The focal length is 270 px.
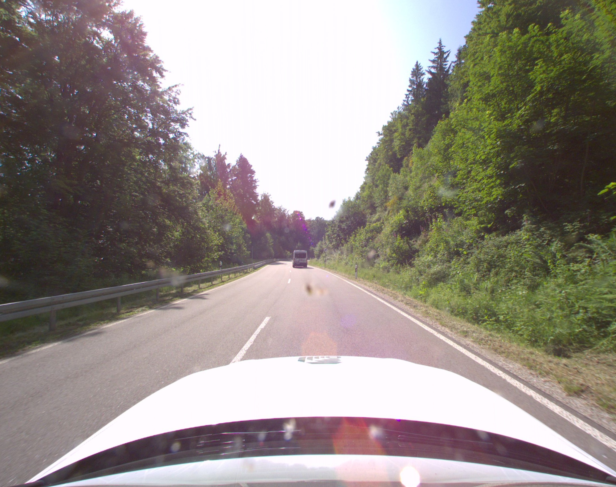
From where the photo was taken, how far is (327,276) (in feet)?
65.6

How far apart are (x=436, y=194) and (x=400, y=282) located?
32.2ft

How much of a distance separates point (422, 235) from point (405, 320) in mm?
15056

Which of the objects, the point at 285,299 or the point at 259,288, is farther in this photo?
the point at 259,288

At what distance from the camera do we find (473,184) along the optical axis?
13.4 metres

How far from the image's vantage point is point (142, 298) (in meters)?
11.6

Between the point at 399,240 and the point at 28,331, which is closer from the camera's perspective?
the point at 28,331

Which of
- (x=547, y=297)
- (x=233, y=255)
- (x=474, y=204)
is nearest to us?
(x=547, y=297)

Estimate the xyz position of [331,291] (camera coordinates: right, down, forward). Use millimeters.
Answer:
(1067, 2106, 11578)

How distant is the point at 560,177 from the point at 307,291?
1233 cm

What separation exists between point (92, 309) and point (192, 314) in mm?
4251

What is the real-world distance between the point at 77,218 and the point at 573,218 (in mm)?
30625

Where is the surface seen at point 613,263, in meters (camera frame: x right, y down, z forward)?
(6.60, 0.43, 5.53)

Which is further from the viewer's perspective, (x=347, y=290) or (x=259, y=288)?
(x=259, y=288)

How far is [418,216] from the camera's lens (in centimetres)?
2224

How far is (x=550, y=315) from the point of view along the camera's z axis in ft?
17.8

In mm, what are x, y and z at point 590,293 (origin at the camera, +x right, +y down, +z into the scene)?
(5635, 979, 5085)

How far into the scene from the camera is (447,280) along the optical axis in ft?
35.7

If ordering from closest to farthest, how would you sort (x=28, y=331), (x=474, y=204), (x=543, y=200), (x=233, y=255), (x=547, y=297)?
(x=547, y=297) < (x=28, y=331) < (x=543, y=200) < (x=474, y=204) < (x=233, y=255)

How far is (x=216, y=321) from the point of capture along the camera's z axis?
6534 mm

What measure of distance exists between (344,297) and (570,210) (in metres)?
8.54

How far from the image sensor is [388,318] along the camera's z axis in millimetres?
6417

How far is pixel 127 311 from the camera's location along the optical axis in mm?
7997
